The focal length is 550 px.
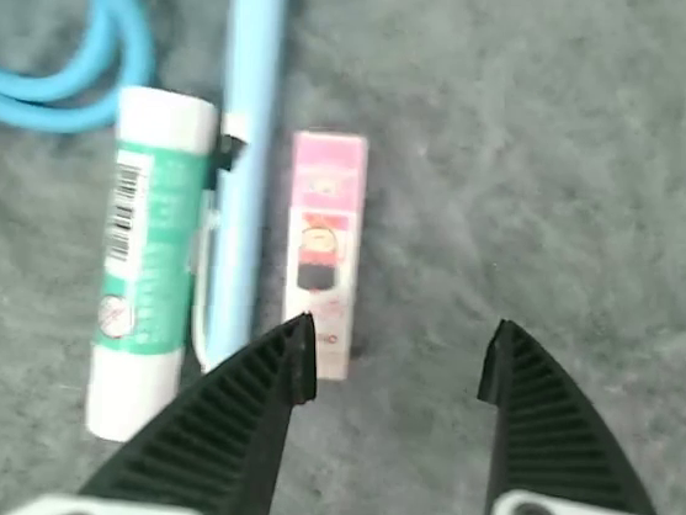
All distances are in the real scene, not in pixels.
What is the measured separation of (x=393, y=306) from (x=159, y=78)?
83mm

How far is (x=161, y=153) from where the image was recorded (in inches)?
5.00

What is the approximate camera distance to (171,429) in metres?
0.09

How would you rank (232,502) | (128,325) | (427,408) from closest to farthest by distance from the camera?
(232,502) → (128,325) → (427,408)

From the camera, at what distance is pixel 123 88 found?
13.0 cm

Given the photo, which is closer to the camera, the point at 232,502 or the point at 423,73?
the point at 232,502

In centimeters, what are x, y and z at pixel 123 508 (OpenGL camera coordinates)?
(-2.9, -3.3, -7.4)

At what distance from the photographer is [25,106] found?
0.14 meters

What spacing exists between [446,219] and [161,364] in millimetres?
80

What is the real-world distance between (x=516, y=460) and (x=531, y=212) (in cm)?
7.7

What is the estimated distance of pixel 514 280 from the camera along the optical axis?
14.8cm

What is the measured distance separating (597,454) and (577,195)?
0.256 ft

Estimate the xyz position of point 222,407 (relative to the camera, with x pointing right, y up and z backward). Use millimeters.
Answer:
(-21, -27, -100)

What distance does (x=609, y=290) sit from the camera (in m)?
0.15

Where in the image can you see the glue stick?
[145,251]

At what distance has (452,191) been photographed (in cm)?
14.4

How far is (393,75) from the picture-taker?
5.49 inches

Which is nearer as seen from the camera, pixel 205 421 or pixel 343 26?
pixel 205 421

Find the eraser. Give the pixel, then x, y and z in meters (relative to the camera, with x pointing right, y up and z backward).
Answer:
[325,247], at (-0.004, 0.003, -0.136)
